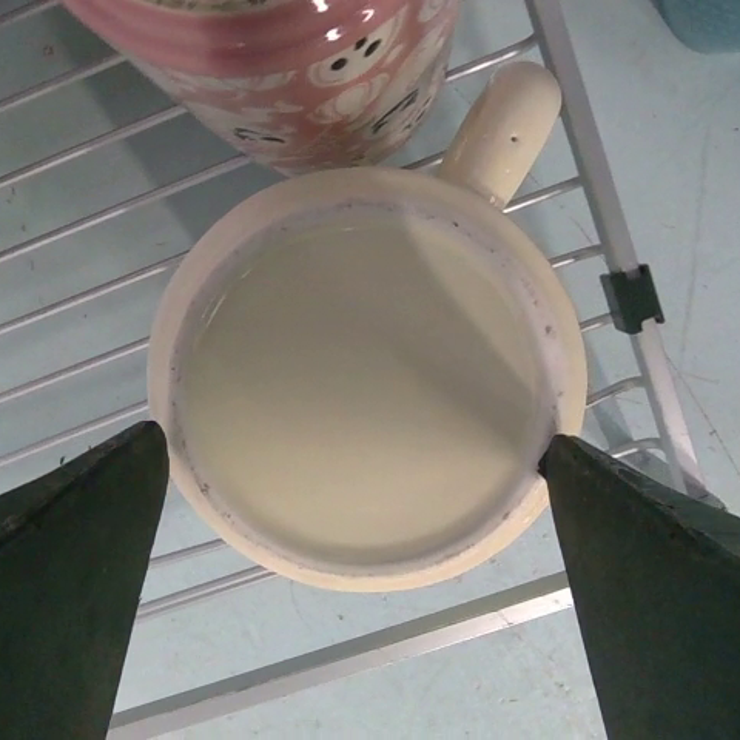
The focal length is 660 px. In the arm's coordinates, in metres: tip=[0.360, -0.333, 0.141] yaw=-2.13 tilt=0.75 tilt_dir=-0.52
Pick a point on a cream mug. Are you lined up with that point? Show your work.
Cream mug: at (367, 366)
Where the gripper would land if lowered vertically: (353, 446)
Error right in the picture ≈ 0.004 m
Error up in the picture ≈ 0.019 m
Picture right, in the arm's axes = (cos(yaw), sin(yaw)) = (cos(-2.13), sin(-2.13)) = (-0.531, -0.848)
Picture up, in the arm's axes = (-sin(yaw), cos(yaw)) = (0.848, -0.531)
Move = error right × picture right + error up × picture up = 0.004 × (-0.531, -0.848) + 0.019 × (0.848, -0.531) = (0.014, -0.013) m
Target = tip + move = (0.360, -0.333) + (0.014, -0.013) = (0.374, -0.346) m
Distance to move = √(0.014² + (-0.013)²) = 0.019 m
Lined up (within 0.02 m)? 0.019 < 0.02, so yes
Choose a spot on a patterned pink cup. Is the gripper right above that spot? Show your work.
Patterned pink cup: at (304, 76)
Where the gripper would land if lowered vertically: (353, 446)
Error right in the picture ≈ -0.007 m
Error up in the picture ≈ 0.076 m
Picture right, in the arm's axes = (cos(yaw), sin(yaw)) = (cos(-2.13), sin(-2.13)) = (-0.531, -0.848)
Picture up, in the arm's axes = (-sin(yaw), cos(yaw)) = (0.848, -0.531)
Move = error right × picture right + error up × picture up = -0.007 × (-0.531, -0.848) + 0.076 × (0.848, -0.531) = (0.068, -0.034) m
Target = tip + move = (0.360, -0.333) + (0.068, -0.034) = (0.428, -0.367) m
Distance to move = √(0.068² + (-0.034)²) = 0.076 m
Lined up (within 0.02 m)? 0.076 ≥ 0.02, so no
